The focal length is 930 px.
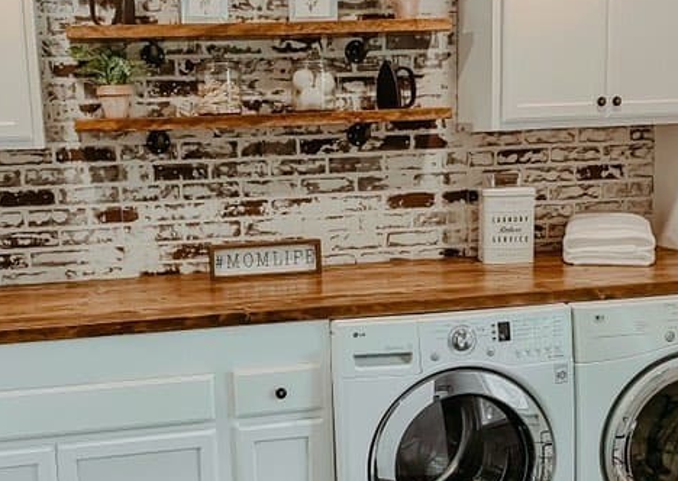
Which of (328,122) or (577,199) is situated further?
(577,199)

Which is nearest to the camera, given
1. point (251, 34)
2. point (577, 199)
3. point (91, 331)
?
point (91, 331)

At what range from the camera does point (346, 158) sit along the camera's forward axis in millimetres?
3193

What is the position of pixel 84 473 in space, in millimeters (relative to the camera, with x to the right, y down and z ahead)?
(-677, 620, 2420)

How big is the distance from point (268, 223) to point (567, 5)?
118cm

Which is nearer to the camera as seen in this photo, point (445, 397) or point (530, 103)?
point (445, 397)

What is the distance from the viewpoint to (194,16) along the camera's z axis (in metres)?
2.92

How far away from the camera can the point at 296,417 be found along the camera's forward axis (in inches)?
100.0

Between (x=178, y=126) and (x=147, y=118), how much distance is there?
0.47ft

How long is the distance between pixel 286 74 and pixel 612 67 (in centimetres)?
105

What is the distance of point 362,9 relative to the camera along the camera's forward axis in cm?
314

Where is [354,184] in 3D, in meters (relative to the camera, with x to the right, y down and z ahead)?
(0.05, -0.19, 3.21)

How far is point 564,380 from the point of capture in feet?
8.63

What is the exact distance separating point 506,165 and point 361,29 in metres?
0.78

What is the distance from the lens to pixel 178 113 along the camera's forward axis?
9.73ft

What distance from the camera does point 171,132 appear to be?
3033 millimetres

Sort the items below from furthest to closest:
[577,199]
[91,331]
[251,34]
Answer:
1. [577,199]
2. [251,34]
3. [91,331]

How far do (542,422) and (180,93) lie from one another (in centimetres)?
151

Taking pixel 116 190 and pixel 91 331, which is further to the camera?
pixel 116 190

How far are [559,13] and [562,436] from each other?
131cm

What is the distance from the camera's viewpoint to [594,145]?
11.2 feet

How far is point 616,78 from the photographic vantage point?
3069 millimetres

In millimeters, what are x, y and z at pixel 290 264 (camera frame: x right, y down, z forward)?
(-159, 78, 3003)
